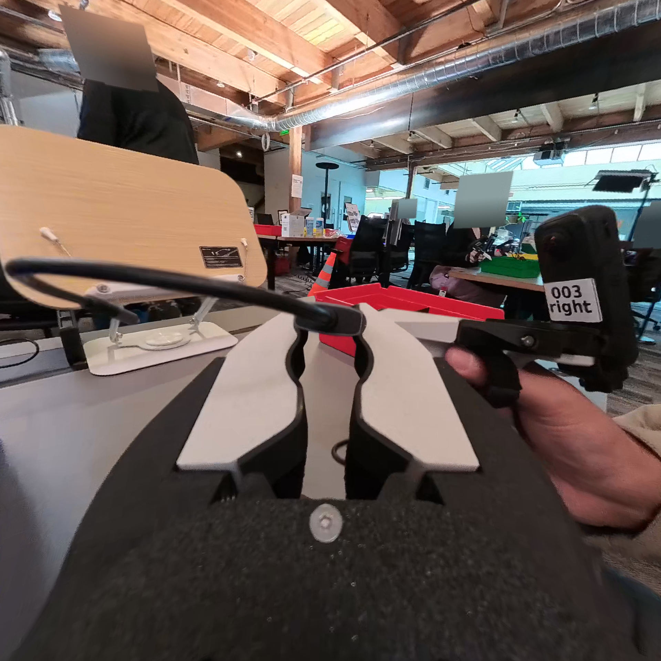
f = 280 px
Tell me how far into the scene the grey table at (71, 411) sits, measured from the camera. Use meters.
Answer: 0.328 meters
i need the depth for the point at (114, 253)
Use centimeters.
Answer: 37.9 centimeters
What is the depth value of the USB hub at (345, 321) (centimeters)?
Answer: 9.8 centimeters
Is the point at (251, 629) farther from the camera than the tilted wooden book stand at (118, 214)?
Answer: no
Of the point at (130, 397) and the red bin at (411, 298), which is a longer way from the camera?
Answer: the red bin at (411, 298)
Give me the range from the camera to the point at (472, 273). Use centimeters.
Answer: 173.0 centimeters
